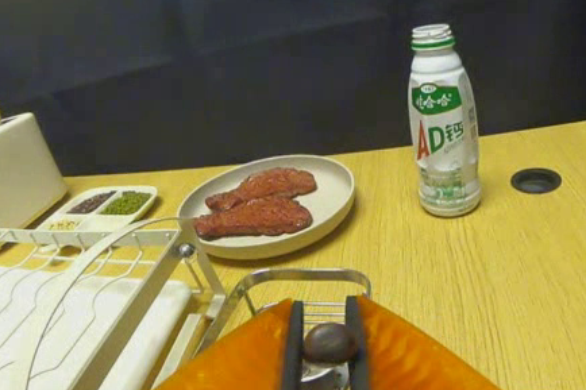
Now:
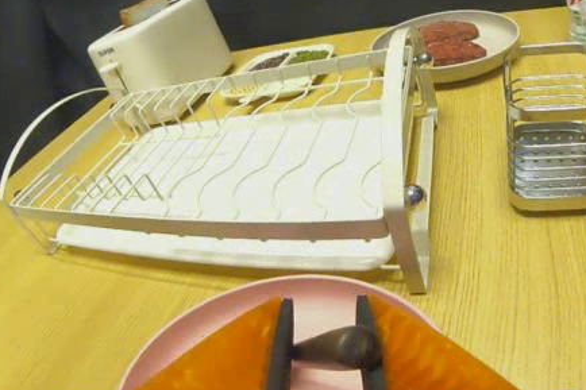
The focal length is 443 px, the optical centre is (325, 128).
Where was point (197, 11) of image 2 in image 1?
[24, 136]
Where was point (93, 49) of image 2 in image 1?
out of view
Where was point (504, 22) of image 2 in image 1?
[342, 173]
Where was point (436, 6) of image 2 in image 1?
[282, 142]
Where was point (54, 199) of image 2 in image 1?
out of view
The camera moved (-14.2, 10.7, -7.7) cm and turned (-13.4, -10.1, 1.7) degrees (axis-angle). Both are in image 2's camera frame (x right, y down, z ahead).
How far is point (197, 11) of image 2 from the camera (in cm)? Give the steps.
Match in image 1: (24, 136)
Lens distortion: too large to triangulate
Estimated depth ~ 69.2 cm
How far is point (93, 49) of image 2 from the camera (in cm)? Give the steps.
Match in image 1: out of view, so can't triangulate
Estimated depth ~ 58.9 cm
